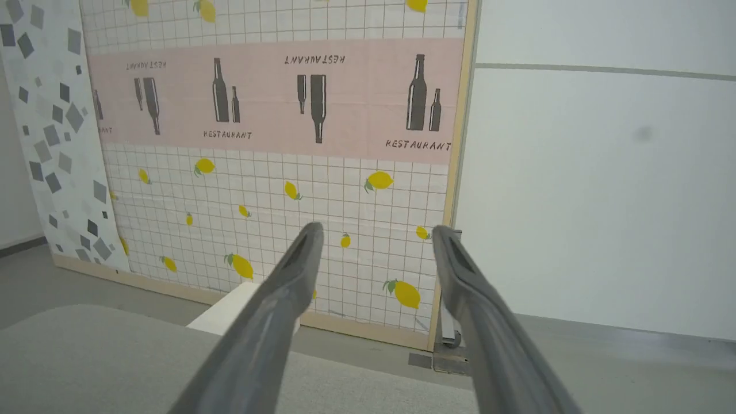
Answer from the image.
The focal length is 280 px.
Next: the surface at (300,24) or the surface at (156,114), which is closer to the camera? The surface at (300,24).
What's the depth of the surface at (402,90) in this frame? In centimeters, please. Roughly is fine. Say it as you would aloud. Seventy-four centimetres.
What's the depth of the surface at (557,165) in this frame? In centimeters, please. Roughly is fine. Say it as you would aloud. Eighty-five centimetres.
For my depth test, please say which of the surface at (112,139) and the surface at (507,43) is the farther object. The surface at (112,139).
